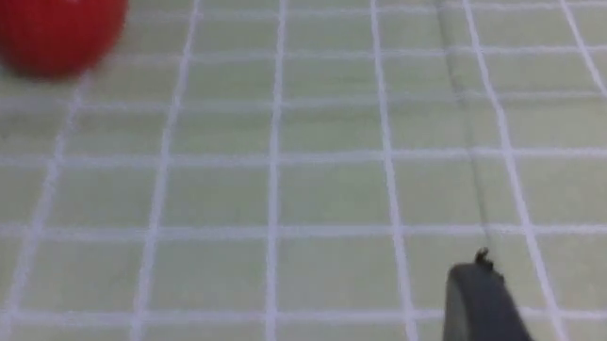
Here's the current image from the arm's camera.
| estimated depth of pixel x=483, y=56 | 41.7 centimeters |
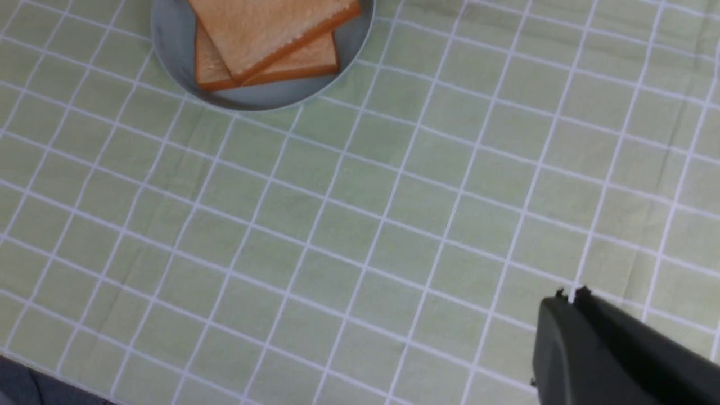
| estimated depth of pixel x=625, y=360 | 8.2 centimeters |
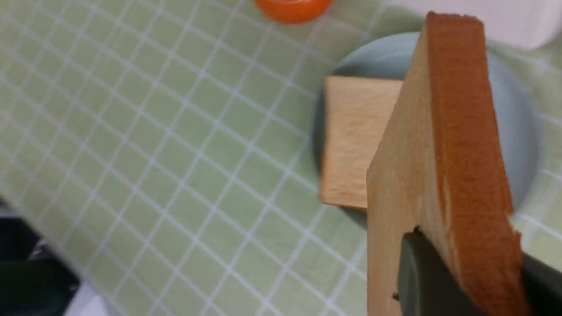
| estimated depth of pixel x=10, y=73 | 58.5 centimeters |
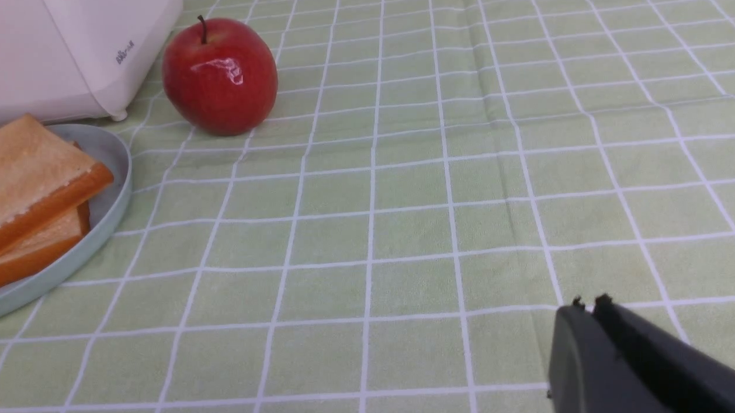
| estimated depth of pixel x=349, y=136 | 39.0 centimeters |
